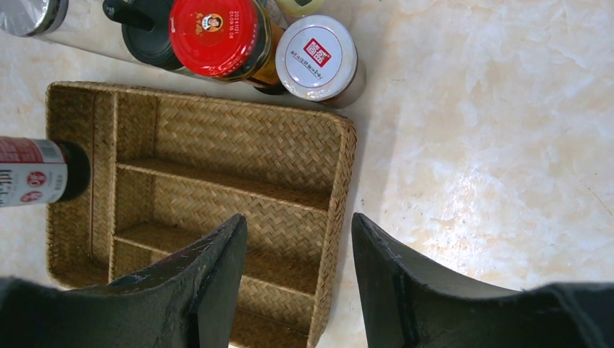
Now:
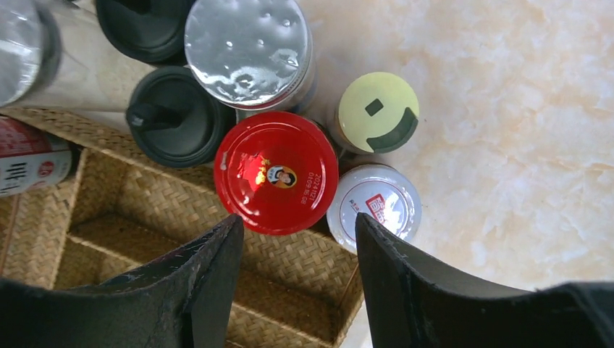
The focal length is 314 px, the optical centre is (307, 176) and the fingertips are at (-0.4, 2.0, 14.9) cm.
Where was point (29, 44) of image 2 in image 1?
out of view
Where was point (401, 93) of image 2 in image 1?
out of view
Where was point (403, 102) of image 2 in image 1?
out of view
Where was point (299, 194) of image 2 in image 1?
[227, 31]
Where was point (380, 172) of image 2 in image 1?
[310, 19]
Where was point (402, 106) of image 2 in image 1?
out of view
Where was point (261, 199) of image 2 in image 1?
[202, 46]
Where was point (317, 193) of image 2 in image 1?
[239, 26]
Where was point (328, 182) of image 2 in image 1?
[245, 15]
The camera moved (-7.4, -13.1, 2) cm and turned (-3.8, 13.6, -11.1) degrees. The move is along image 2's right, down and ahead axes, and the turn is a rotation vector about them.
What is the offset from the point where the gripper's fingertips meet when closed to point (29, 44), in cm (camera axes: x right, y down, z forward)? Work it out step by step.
In image 1: out of view, so can't triangulate
Depth by eye ≈ 14.2 cm
Right of the camera = (x - centre x) · depth / focal length = (29 - 307) · 14.2 / 314 = -12.6 cm
Down from the camera = (y - centre y) · depth / focal length = (44 - 176) · 14.2 / 314 = -6.0 cm
Offset = (right, down, depth) - fingertips = (-12.6, -6.0, 14.2) - (-0.4, 2.0, 14.9) = (-12.2, -8.0, -0.7) cm
If I closed now, would that point be between the fingertips? no
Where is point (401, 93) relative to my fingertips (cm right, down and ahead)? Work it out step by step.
In image 1: out of view, so can't triangulate
Depth by eye ≈ 17.9 cm
Right of the camera = (x - centre x) · depth / focal length = (401 - 307) · 17.9 / 314 = 5.4 cm
Down from the camera = (y - centre y) · depth / focal length = (93 - 176) · 17.9 / 314 = -4.7 cm
Offset = (right, down, depth) - fingertips = (5.4, -4.7, 17.9) - (-0.4, 2.0, 14.9) = (5.8, -6.7, 3.0) cm
If I closed now, would that point be between the fingertips? no
